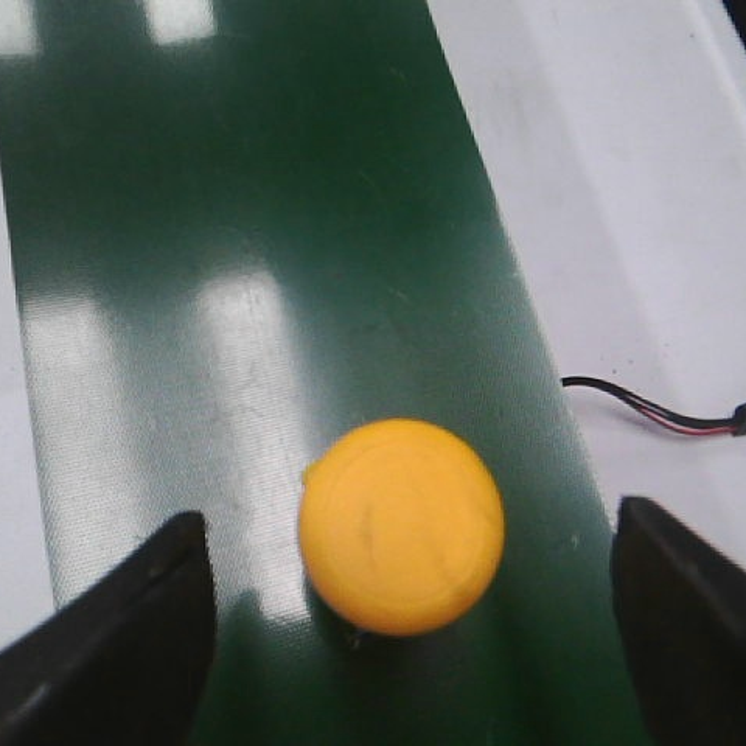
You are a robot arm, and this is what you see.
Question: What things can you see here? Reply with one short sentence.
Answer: I can see a round yellow-orange object, a dark green strip, a black and red cable, pale surfaces and two black gripper fingers.

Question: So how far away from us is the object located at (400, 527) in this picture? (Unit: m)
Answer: 0.141

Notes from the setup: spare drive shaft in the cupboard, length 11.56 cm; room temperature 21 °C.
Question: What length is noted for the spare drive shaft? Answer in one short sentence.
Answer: The spare drive shaft is noted as 11.56 cm long.

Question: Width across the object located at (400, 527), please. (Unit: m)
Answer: 0.040

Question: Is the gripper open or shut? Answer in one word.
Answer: Open

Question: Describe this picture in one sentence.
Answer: A round yellow-orange object sits on a shiny dark green strip between two blurry black gripper fingers, with pale surfaces on both sides and a thin cable at the right.

